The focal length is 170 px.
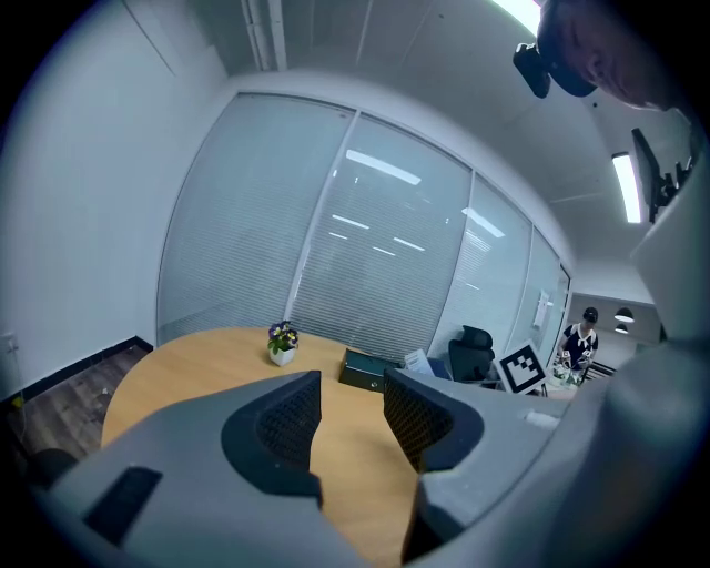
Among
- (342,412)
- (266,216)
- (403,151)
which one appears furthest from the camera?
(403,151)

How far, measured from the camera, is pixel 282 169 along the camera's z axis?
956mm

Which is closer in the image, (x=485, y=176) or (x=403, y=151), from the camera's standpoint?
(x=403, y=151)

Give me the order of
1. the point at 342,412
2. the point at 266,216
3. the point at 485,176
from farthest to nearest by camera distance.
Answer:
the point at 485,176, the point at 266,216, the point at 342,412

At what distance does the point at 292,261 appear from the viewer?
1.020 metres

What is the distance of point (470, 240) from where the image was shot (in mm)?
1226

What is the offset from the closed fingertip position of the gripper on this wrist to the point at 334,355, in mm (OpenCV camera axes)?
(-100, 285, 630)

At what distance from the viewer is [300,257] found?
3.356 feet

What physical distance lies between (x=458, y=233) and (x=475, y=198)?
0.428 meters

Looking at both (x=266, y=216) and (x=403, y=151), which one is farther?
(x=403, y=151)

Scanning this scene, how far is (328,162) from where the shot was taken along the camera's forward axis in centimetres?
100.3

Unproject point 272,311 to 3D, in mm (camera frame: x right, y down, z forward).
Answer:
(-533, 185, 1022)

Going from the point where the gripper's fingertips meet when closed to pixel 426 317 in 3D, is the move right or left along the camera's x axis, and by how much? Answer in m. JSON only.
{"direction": "right", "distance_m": 0.544}

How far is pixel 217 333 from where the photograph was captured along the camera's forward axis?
56.8 centimetres

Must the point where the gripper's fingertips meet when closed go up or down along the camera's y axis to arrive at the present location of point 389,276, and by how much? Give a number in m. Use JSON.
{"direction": "up", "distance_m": 0.095}

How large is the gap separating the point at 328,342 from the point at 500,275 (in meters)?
1.669

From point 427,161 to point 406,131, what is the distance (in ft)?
1.032

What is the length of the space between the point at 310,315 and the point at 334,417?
0.740 m

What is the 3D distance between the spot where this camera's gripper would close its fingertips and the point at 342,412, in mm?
437

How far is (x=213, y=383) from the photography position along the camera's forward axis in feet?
1.083

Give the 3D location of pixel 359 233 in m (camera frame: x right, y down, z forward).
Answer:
(0.038, -0.325, 1.075)

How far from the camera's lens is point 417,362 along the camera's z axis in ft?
0.865

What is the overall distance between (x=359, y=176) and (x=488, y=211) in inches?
48.53

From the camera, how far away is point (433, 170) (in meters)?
1.129

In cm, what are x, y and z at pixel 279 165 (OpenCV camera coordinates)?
(-51.2, -79.9, 95.0)

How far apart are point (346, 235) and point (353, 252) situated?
11.7 centimetres

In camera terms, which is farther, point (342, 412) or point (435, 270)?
point (435, 270)
